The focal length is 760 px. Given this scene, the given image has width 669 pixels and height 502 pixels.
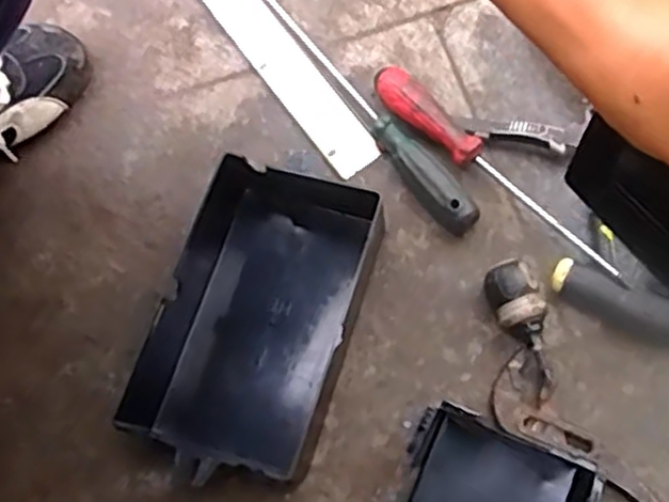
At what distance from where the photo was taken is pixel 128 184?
628mm

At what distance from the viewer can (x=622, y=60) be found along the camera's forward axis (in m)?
0.260

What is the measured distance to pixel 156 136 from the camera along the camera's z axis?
637 millimetres

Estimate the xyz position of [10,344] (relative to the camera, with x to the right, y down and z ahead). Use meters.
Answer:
(-0.240, 0.069, 0.603)

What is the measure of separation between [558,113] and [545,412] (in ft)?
0.782

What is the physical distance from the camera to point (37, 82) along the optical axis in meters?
0.620

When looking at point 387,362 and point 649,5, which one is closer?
point 649,5

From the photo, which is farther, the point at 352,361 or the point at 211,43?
the point at 211,43

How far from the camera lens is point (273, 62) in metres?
0.644

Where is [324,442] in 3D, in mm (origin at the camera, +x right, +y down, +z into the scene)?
(-6, 136, 554)

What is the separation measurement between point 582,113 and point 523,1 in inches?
13.71

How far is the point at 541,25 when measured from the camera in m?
0.271

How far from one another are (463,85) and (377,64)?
0.249ft

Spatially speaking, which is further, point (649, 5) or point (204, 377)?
point (204, 377)

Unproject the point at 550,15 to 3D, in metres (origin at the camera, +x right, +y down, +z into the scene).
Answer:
(0.078, -0.085, 0.266)

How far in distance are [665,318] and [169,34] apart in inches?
18.34

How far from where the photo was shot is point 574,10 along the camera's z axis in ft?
0.863

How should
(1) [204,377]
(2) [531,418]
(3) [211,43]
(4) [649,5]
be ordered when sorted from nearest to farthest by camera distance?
(4) [649,5] < (2) [531,418] < (1) [204,377] < (3) [211,43]

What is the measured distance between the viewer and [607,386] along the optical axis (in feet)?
1.769

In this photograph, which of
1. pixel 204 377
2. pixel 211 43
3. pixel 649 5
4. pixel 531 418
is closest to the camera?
pixel 649 5

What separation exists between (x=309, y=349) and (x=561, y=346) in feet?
0.612

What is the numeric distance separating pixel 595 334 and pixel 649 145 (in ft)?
1.007

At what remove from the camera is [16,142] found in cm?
62.5
